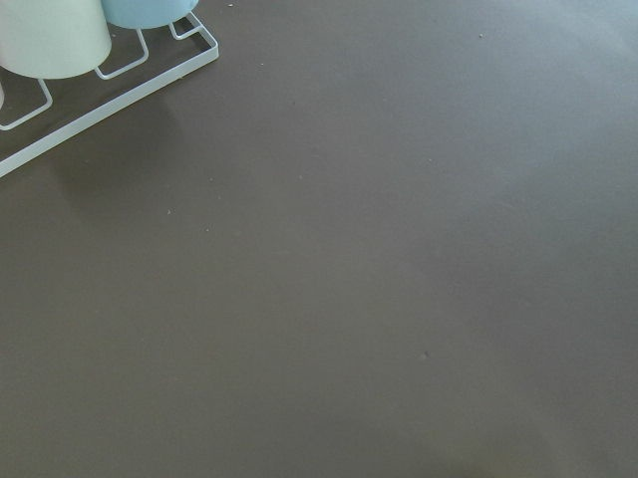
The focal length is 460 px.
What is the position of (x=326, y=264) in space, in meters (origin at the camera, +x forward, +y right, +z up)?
(0.369, 0.006, -0.018)

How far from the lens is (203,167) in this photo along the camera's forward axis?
38.2cm

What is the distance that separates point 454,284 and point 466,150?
0.128 metres

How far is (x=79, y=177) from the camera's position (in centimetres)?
36.6

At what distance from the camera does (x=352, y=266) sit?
0.371 metres

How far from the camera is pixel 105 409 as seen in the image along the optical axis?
0.314 m

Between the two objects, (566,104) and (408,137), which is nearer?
(408,137)

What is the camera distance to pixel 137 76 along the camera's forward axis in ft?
1.317

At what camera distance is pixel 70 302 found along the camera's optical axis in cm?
33.4

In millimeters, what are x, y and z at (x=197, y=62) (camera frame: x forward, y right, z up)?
(407, -107, 158)

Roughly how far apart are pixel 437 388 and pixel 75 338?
0.265m

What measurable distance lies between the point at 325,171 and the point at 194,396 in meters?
0.205

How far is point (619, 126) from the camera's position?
0.455 m

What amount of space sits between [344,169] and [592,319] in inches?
9.51

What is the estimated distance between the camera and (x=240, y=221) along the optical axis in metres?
0.371

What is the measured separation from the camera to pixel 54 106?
381 mm

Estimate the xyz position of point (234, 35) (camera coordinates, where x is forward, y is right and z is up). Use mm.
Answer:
(431, -79, 192)

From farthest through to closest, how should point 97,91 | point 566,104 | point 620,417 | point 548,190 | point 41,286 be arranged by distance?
point 566,104, point 548,190, point 97,91, point 620,417, point 41,286

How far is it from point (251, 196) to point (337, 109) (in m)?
0.116

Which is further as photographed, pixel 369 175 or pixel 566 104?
pixel 566 104

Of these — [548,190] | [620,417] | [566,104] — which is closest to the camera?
[620,417]

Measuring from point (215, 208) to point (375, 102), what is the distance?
17.7 cm
